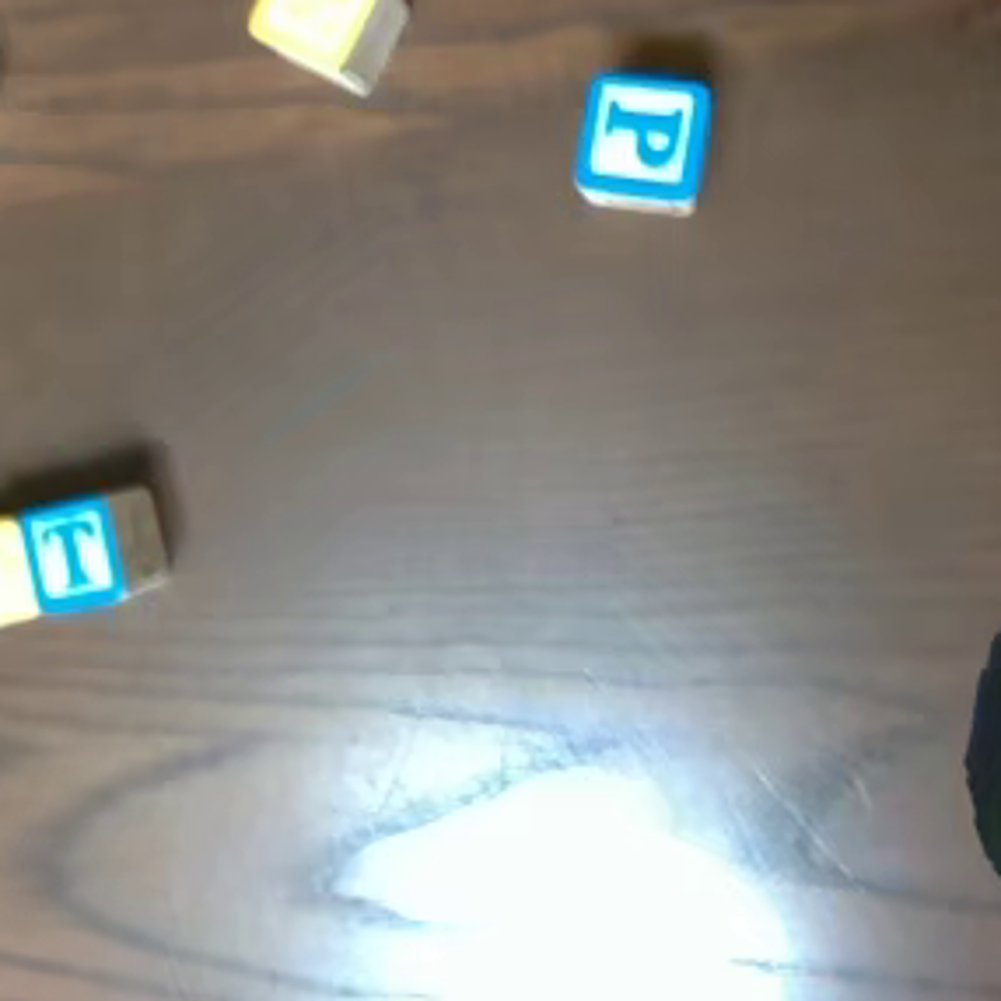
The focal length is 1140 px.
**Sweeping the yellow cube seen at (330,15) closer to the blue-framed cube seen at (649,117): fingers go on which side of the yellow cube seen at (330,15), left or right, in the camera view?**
left

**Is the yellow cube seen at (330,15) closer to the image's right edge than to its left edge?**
no

